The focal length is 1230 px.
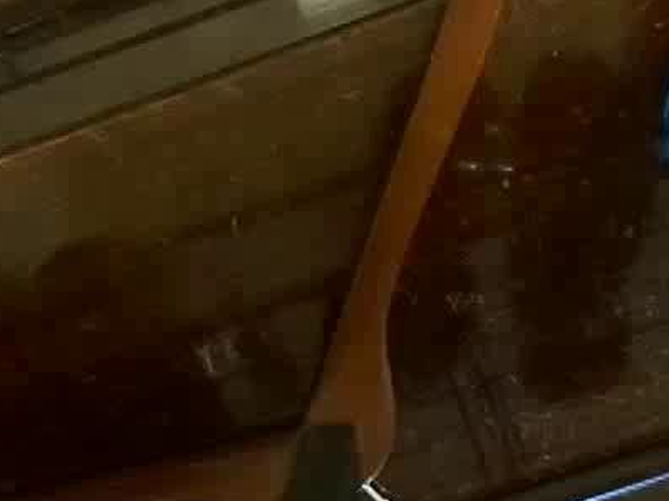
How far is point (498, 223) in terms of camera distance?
0.563m

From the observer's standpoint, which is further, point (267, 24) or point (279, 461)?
point (267, 24)

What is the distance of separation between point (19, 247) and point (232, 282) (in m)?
0.095

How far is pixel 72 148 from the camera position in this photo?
555mm

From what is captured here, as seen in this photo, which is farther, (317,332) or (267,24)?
(267,24)

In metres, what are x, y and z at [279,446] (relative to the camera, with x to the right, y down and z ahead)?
(-0.026, 0.095, 0.595)

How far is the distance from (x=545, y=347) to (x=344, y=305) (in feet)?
0.329

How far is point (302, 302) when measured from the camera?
58.0 cm

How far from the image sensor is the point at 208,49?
654mm

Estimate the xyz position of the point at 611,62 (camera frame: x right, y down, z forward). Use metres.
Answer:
(0.121, -0.082, 0.533)

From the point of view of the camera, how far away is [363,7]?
57.8 cm

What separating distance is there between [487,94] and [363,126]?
56mm

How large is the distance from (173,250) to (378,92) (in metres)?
0.118

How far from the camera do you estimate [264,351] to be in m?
0.589

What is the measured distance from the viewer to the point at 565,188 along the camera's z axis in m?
0.556

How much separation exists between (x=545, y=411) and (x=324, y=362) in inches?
4.43

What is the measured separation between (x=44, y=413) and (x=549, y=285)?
0.249m

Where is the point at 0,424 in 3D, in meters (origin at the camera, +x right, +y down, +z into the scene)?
(-0.158, 0.084, 0.607)

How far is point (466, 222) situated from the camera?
563mm

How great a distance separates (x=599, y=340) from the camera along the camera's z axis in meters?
0.586

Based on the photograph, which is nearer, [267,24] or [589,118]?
[589,118]
